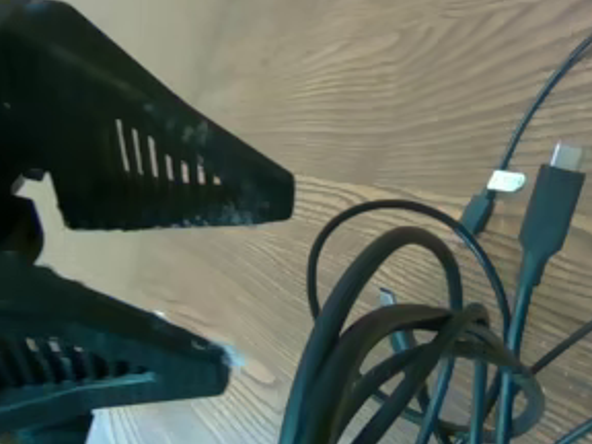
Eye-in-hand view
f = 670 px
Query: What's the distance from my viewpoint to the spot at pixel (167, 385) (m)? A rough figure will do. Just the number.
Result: 0.14
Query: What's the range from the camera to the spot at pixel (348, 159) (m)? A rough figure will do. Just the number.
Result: 0.53
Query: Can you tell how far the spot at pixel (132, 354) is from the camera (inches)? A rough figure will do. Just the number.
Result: 5
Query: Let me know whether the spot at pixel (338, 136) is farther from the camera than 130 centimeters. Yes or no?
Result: No.
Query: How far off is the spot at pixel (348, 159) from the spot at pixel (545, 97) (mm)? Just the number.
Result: 191
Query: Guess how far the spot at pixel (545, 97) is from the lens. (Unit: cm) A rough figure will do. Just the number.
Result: 37
